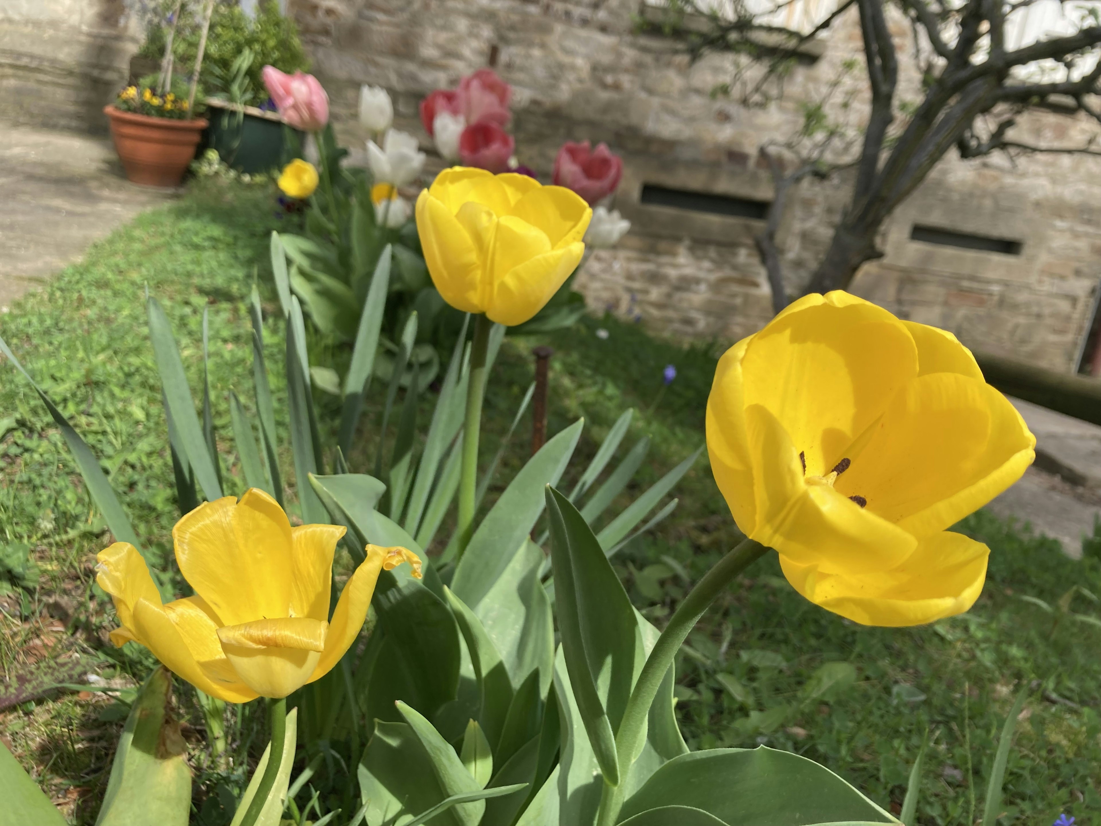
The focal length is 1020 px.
The terracotta flower pot at (x=154, y=145) has a width of 0.26 meters.
Looking at the green plastic planter at (x=246, y=137) and the garden stake at (x=540, y=398), what sits nearer the lens is the garden stake.
The estimated distance from the green plastic planter at (x=246, y=137) to the garden stake at (x=540, y=398) is 2.63 meters.
